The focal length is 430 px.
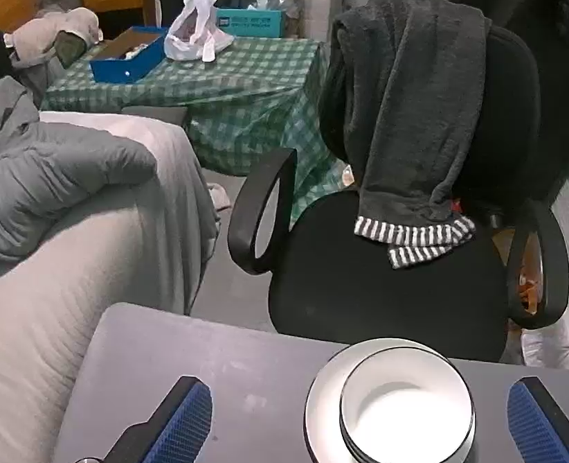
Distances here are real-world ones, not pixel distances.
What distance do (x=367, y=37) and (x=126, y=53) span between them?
1.172 m

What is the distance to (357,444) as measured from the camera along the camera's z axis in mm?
308

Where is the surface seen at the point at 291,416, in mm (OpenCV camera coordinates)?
(3, 201, 434)

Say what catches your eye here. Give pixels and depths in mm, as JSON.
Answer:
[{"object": "stacked bowls", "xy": [405, 416], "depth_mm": 316}]

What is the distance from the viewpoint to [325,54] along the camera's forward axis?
1.694 meters

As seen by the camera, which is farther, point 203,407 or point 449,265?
point 449,265

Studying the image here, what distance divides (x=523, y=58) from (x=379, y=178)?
0.397 metres

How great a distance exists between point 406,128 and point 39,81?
5.478ft

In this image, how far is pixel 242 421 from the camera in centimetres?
43.2

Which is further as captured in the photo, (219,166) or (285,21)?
(285,21)

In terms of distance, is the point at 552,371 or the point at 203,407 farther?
the point at 552,371

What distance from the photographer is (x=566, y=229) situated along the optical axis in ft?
3.437

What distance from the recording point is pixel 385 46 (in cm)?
73.5

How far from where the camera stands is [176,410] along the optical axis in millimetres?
105

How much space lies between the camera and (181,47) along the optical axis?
5.013 ft

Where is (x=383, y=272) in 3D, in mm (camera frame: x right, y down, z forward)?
(195, 80, 818)

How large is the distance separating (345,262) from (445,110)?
365mm

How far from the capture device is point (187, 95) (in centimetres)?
149.8
